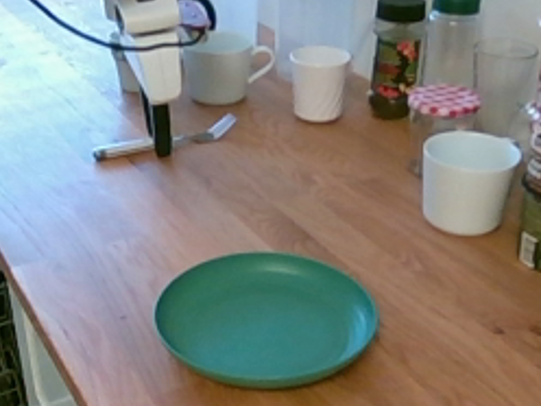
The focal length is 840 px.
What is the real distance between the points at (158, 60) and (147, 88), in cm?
3.3
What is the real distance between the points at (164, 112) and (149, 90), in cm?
8.0
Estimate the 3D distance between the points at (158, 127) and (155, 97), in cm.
8.8
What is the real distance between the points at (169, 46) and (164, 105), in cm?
9.9
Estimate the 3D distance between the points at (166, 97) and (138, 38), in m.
0.070
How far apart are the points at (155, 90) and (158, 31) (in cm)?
6.3
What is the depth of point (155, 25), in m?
0.907
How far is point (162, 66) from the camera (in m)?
0.923
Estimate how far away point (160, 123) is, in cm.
102.0
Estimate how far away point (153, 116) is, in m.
1.011
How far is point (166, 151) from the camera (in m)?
1.051
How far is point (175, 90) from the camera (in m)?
0.939
